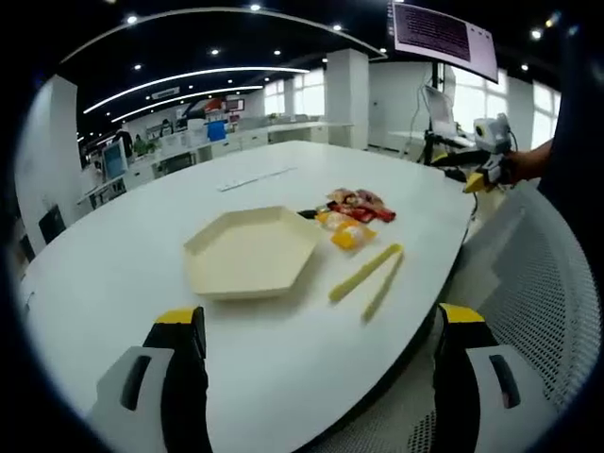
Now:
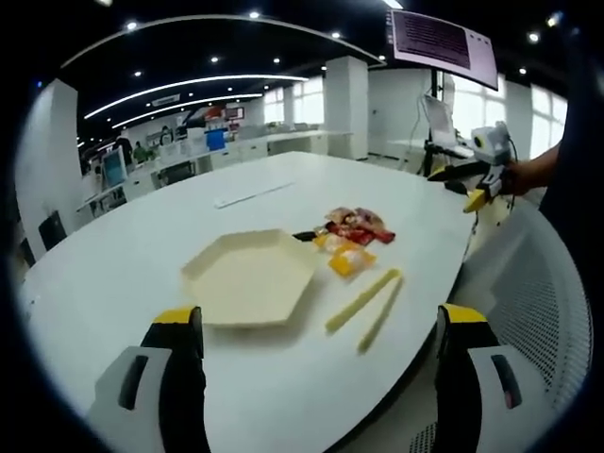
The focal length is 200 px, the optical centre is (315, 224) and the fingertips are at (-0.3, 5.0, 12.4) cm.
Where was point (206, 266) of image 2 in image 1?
[208, 242]
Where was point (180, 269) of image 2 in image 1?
[183, 245]
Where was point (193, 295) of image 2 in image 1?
[196, 270]
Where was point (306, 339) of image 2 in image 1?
[309, 308]
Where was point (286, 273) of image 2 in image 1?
[288, 246]
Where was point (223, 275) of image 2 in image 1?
[226, 249]
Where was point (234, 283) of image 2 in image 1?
[237, 256]
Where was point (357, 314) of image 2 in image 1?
[359, 285]
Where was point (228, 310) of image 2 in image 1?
[231, 281]
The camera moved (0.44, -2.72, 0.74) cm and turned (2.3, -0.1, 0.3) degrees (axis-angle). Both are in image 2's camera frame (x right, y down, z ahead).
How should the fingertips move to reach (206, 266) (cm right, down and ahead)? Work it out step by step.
In image 1: (208, 242)
Lens distortion: too large to triangulate
Depth: about 29.7 cm
Right of the camera: about -18.6 cm
Down from the camera: about 7.2 cm
Offset = (right, down, depth) - fingertips = (-18.6, 7.2, 29.7) - (-0.3, 5.0, 12.4) = (-18.3, 2.2, 17.3) cm
Between the fingers? no
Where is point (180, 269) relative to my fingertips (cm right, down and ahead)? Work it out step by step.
In image 1: (183, 245)
Lens distortion: too large to triangulate
Depth: about 25.6 cm
Right of the camera: about -21.3 cm
Down from the camera: about 7.1 cm
Offset = (right, down, depth) - fingertips = (-21.3, 7.1, 25.6) - (-0.3, 5.0, 12.4) = (-21.0, 2.1, 13.2) cm
Between the fingers? no
